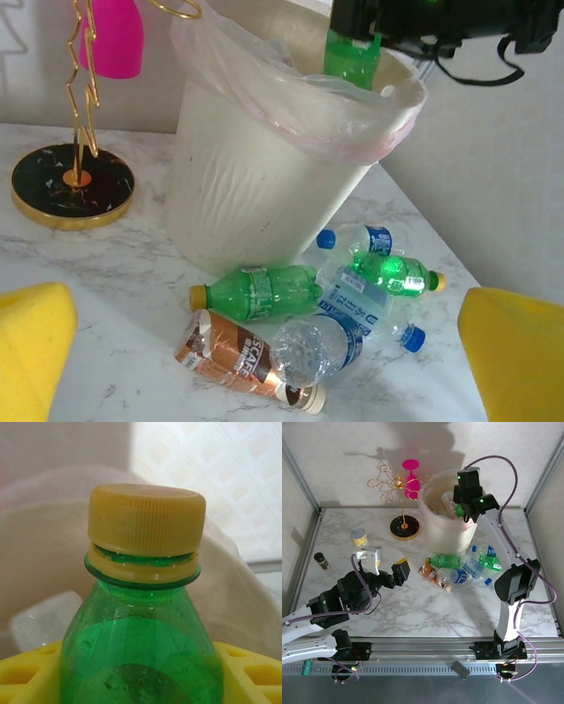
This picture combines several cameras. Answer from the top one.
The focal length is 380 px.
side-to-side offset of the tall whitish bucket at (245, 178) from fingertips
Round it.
2 cm to the left

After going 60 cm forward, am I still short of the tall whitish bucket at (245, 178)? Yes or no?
no

